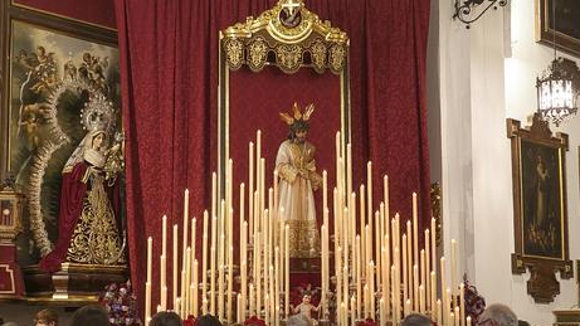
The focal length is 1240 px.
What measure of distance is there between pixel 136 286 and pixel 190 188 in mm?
1520

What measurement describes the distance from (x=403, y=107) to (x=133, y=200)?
12.9 ft

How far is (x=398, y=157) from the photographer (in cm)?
1698

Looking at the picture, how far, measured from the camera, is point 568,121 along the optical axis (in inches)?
827

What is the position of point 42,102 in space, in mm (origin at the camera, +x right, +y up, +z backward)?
(-3216, 783, -16106)

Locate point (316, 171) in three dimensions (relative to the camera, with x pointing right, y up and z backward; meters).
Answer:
(0.36, -0.12, -16.69)

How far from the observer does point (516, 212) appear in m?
19.1

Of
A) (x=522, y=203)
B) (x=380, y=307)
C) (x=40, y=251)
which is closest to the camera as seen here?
(x=380, y=307)

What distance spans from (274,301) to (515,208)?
6674 mm

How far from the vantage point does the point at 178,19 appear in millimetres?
16781

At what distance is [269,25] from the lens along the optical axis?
54.2ft

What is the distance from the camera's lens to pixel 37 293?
15329 millimetres

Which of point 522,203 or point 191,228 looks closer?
point 191,228

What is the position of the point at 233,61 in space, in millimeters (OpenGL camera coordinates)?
(-755, 1358, -16536)

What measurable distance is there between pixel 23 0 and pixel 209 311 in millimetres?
5032

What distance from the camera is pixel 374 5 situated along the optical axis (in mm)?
17426

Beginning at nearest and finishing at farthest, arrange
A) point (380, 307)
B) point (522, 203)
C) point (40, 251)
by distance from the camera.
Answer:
1. point (380, 307)
2. point (40, 251)
3. point (522, 203)

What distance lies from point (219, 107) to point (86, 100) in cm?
179

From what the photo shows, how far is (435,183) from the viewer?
17362mm

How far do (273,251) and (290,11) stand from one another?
3.61 metres

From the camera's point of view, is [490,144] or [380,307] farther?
[490,144]

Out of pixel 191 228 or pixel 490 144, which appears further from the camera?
pixel 490 144

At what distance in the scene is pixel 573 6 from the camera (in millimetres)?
21395
